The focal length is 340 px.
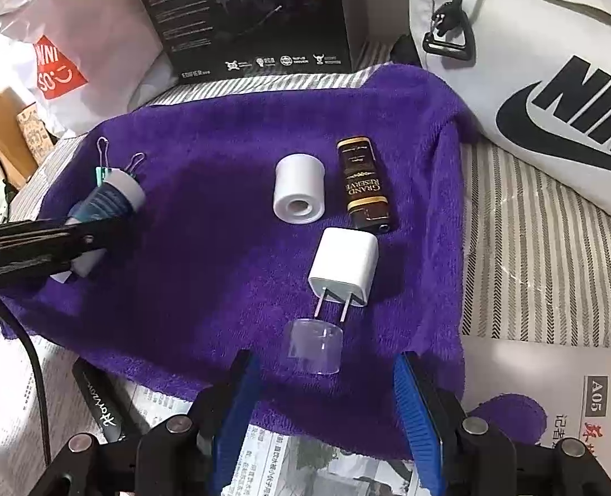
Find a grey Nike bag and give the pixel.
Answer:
(599,77)

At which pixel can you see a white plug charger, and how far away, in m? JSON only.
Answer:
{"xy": [344, 266], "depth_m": 0.155}

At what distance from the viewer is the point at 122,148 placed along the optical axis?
29.5 cm

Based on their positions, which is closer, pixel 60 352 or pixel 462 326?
pixel 462 326

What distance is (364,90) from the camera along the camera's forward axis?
21.9 cm

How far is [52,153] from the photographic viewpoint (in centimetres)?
39.5

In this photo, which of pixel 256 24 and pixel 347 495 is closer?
pixel 347 495

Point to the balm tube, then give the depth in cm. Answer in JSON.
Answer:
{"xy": [111, 196], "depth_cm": 20.8}

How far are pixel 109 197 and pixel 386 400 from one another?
8.34 inches

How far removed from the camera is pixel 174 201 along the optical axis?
0.245 metres

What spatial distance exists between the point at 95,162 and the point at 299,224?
0.773 feet

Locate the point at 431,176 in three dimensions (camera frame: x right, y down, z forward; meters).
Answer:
(0.073, -0.043, 0.189)

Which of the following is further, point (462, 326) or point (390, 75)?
point (390, 75)

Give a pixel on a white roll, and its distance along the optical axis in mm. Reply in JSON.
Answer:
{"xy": [300, 190], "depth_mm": 185}

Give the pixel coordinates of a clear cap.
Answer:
[314, 346]

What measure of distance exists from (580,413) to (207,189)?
270 millimetres

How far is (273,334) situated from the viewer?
0.171 meters

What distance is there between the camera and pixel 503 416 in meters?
0.102

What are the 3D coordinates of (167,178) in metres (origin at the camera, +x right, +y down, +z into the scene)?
(-0.114, -0.058, 0.263)

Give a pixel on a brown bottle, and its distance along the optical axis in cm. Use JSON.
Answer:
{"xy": [365, 183], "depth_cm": 20.0}

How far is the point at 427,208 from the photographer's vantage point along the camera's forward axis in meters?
0.189

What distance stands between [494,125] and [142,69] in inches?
14.60

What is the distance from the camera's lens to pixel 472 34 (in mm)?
160
